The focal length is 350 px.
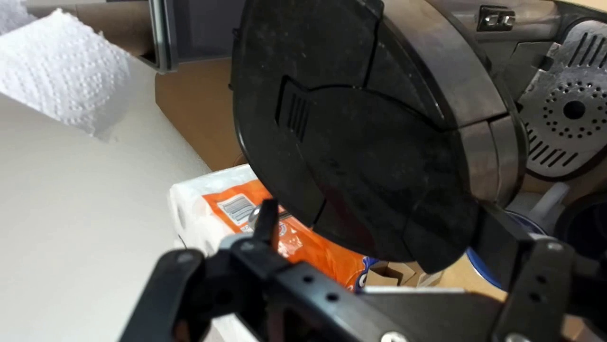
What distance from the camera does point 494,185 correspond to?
15.2cm

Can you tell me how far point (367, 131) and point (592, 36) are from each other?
0.897 ft

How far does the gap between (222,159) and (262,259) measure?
3.093 feet

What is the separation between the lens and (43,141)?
1050mm

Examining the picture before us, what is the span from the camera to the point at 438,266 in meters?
0.173

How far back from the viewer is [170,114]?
4.124 feet

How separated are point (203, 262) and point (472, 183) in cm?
11.0

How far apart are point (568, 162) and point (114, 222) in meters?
0.935

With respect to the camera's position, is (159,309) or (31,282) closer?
(159,309)

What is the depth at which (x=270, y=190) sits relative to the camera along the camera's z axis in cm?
26.6

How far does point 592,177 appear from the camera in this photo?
1.116ft

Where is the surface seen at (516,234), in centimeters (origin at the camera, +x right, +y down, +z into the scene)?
(7.6, 2.3, 12.6)

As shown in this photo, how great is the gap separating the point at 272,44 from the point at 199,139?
964 millimetres

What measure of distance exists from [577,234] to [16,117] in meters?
1.421

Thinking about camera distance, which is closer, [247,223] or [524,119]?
[524,119]

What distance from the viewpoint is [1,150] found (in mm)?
992

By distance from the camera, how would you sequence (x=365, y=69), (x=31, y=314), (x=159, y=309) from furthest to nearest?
(x=31, y=314)
(x=365, y=69)
(x=159, y=309)

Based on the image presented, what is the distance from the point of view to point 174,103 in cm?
121.2

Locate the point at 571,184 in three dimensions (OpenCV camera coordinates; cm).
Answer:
(26.6, 1.3, 35.0)

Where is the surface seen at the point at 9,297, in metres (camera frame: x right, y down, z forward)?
(-0.598, 0.253, 0.703)

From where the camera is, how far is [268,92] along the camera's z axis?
220 mm

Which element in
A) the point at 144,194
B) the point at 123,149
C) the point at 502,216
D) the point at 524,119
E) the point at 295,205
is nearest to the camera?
the point at 502,216

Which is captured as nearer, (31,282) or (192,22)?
(192,22)
